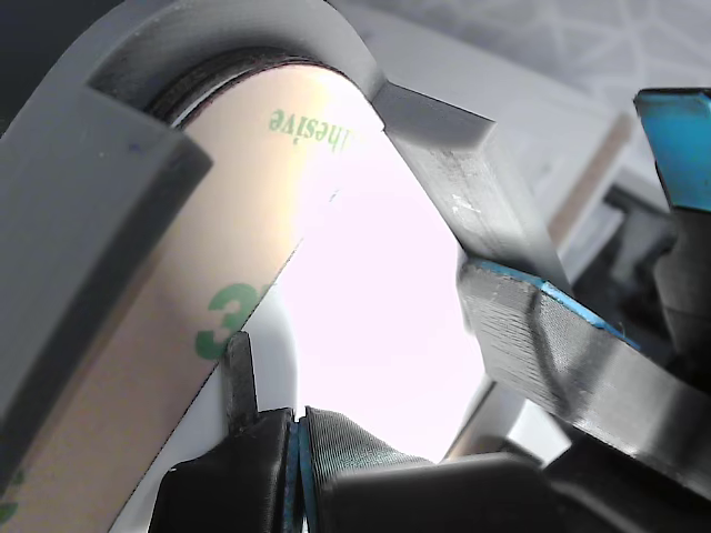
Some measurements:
1. Distance from the surface at (504, 163) to the grey plastic fixture at (100, 167)?
Roughly 6.7 cm
2. depth of the grey plastic fixture at (100, 167)
Roughly 7.1 cm
3. Does the surface at (504, 163) or the surface at (263, 134) sit farther from the camera?
The surface at (504, 163)
4. Need the closer of the surface at (640, 53) and the surface at (319, 245) to the camera.
The surface at (319, 245)
5. Tell me how far it is between the surface at (458, 365) and the surface at (430, 28).
Roughly 201.5 cm
6. Report the point-to-point distance between the surface at (263, 134) and the surface at (319, 245).
Roughly 2.5 cm
